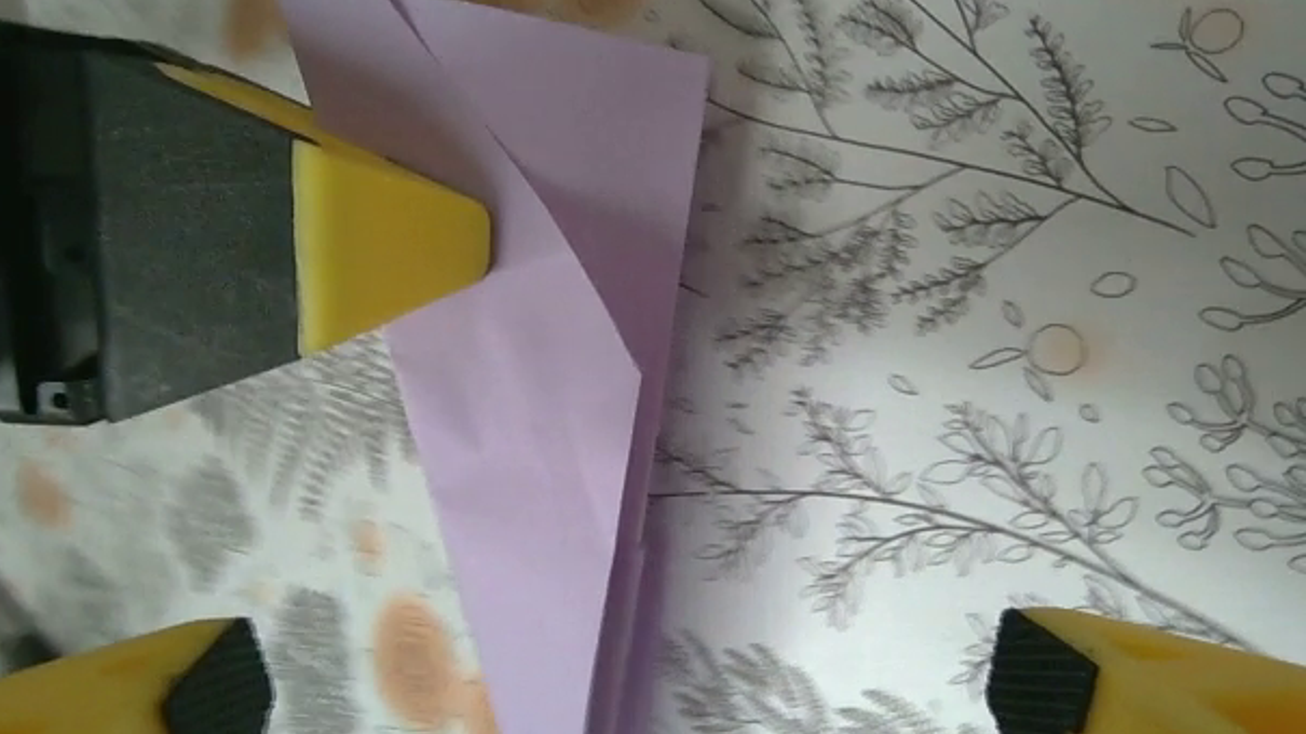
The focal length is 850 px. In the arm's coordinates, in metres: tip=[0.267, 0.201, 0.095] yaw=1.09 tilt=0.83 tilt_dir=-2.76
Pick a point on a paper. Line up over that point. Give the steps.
Paper: pixel (564, 126)
Where the gripper would land: (917, 539)
Gap right in the image ~ -0.048 m
Gap up in the image ~ 0.080 m
Image right, in the arm's axes = (cos(yaw), sin(yaw)) = (cos(1.09), sin(1.09)) = (0.462, 0.887)
Image up, in the arm's axes = (-sin(yaw), cos(yaw)) = (-0.887, 0.462)
Move = gap right * image right + gap up * image up = -0.048 * (0.462, 0.887) + 0.080 * (-0.887, 0.462) = (-0.093, -0.006) m
Target = tip + move = (0.267, 0.201) + (-0.093, -0.006) = (0.174, 0.195) m
Length of the move = sqrt((-0.093)**2 + (-0.006)**2) = 0.093 m
Lined up before moving (within 0.02 m)? 0.093 >= 0.02, so no
